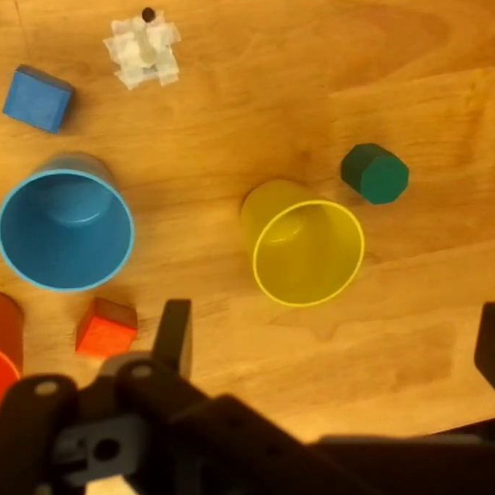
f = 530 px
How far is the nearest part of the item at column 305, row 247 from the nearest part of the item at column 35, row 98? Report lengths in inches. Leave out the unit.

5

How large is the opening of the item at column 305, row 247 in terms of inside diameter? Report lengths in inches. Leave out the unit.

3

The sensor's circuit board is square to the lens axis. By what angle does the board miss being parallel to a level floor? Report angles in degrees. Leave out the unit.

28

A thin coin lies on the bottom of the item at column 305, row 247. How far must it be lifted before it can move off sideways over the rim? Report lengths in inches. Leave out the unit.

3

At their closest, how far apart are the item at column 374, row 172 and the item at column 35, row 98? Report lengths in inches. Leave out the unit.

8

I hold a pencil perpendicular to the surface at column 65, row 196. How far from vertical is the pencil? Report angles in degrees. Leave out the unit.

3

